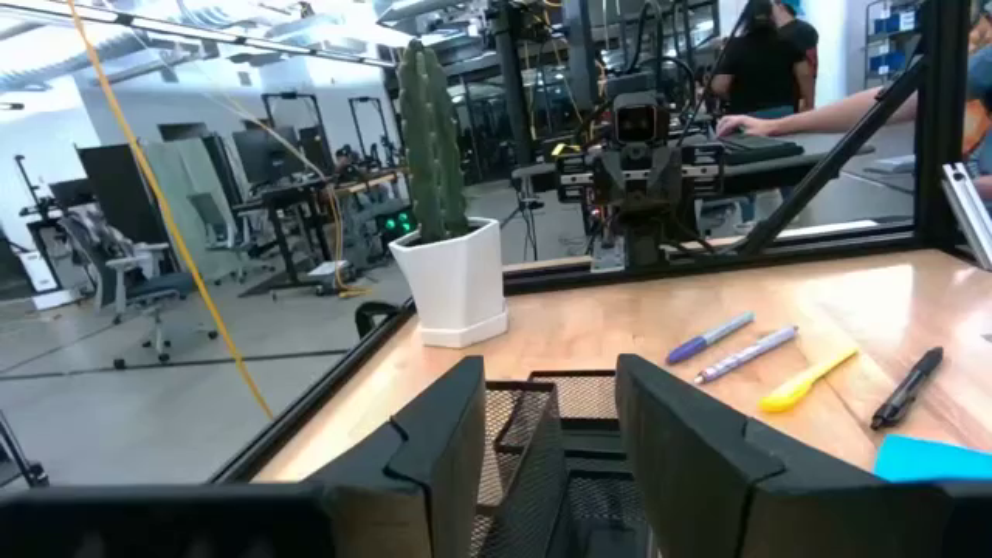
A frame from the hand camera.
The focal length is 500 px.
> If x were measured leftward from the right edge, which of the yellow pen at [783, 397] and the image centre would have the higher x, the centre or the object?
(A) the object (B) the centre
B
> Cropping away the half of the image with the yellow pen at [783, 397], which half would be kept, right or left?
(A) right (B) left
B
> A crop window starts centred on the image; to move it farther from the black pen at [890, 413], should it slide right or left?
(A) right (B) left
B
